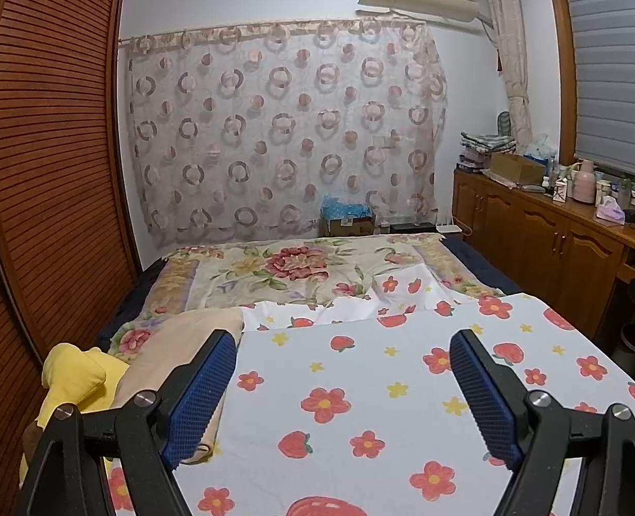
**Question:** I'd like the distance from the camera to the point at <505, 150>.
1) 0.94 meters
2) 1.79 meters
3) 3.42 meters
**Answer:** 2

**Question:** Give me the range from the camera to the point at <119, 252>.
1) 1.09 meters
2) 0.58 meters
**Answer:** 1

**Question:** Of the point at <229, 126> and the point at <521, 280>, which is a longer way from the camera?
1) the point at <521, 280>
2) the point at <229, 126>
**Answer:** 2

